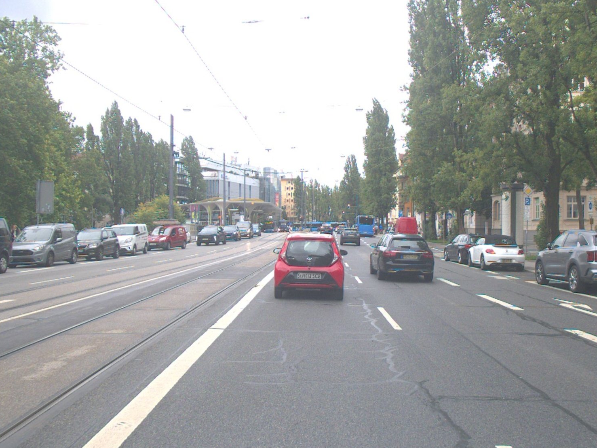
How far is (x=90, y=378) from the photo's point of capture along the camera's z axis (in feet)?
22.2

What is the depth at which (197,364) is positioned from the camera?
24.3 ft

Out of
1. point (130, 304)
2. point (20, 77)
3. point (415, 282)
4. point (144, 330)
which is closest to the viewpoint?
point (144, 330)

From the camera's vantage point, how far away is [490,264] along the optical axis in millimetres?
27544

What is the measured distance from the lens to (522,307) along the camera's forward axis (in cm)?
1373

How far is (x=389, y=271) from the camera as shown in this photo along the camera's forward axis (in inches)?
784

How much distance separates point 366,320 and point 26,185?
46.9m

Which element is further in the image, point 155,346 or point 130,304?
point 130,304

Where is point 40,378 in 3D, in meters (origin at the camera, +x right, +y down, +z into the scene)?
(-2.61, 1.49, 6.75)

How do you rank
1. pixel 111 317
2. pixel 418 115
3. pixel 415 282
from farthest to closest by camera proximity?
pixel 418 115 → pixel 415 282 → pixel 111 317

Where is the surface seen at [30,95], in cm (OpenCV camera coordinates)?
(-2038, -934, 5082)

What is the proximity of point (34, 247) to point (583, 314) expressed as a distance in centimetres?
2283

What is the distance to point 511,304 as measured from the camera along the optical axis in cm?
1416

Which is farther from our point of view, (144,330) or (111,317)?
(111,317)

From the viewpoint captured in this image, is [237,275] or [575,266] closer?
[575,266]

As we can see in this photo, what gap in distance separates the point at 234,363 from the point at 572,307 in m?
9.04

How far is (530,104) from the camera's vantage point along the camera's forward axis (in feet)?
114

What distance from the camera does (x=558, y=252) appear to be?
19.3 m

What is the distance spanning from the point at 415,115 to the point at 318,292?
49.7m

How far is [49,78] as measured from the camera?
56454mm

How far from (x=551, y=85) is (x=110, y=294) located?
29849 millimetres

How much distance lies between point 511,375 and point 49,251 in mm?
25055

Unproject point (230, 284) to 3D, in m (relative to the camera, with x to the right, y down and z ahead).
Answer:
(-1.91, 1.63, 18.45)
